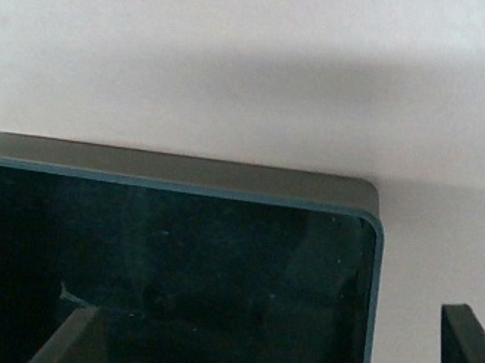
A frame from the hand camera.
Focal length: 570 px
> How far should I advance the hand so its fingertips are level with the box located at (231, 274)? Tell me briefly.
Roughly 239 millimeters.
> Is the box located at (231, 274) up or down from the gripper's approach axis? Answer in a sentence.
The gripper should go down.
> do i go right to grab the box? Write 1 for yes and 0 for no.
0
